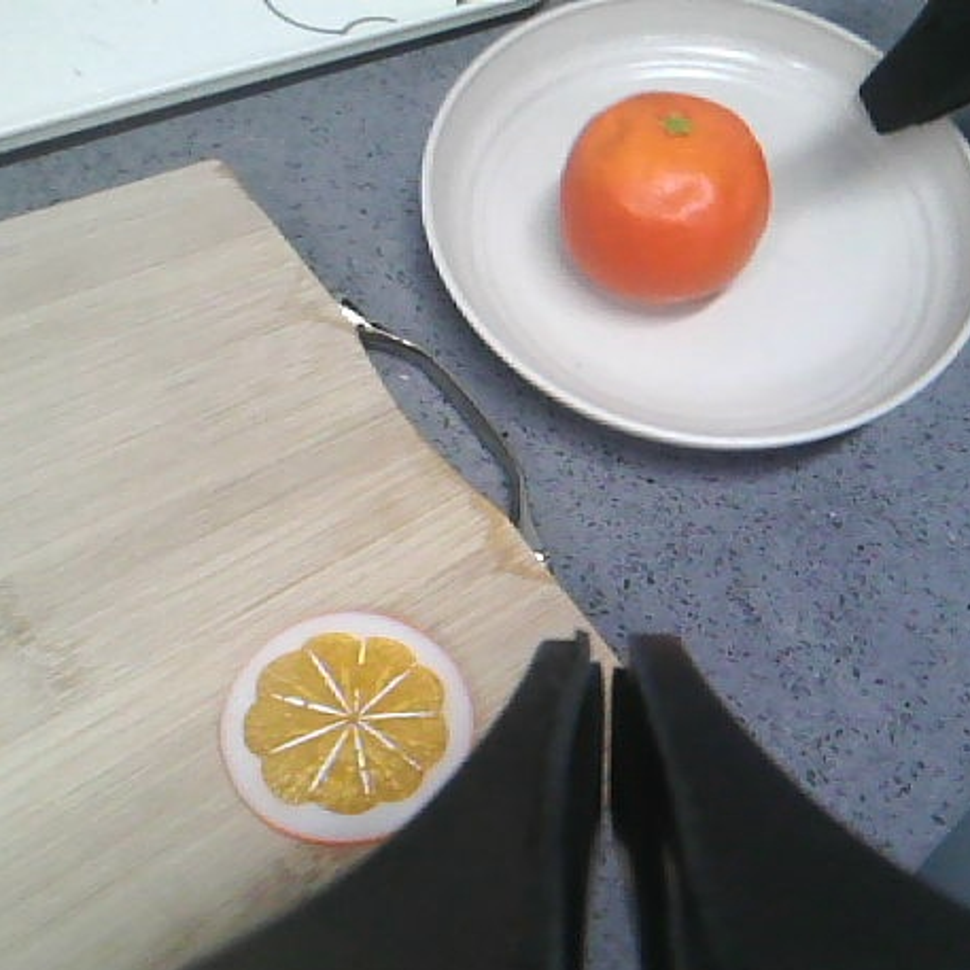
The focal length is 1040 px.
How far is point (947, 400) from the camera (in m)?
0.388
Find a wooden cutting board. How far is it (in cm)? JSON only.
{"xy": [175, 465], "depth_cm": 28.3}
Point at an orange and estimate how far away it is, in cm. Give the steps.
Pixel: (665, 189)
Endpoints: (665, 92), (665, 304)
Size in pixels = 304 − 92 = 212 px
Real size ≈ 6.8 cm
Depth = focal length × real size ÷ size in pixels = 1040 × 6.8 ÷ 212 = 33.4 cm
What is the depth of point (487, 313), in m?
0.337
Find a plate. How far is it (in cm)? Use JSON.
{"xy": [858, 296], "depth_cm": 39.0}
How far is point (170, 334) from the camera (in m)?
0.305
